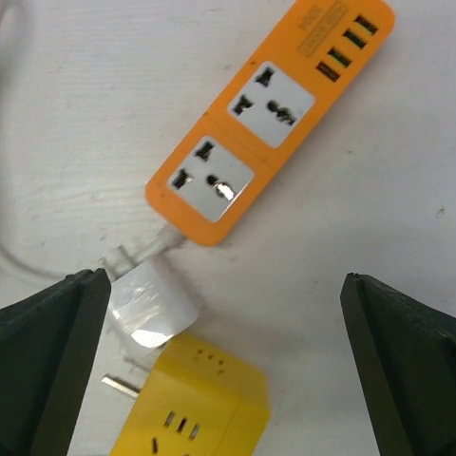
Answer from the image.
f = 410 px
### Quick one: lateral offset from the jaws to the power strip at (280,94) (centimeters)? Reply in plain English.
Laterally, the power strip at (280,94) lies away from the gripper tips by 2.8 centimeters right.

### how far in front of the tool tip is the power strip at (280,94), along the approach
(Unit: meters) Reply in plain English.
Moving straight along its axis, the tool tip reaches the level of the power strip at (280,94) after 0.106 meters.

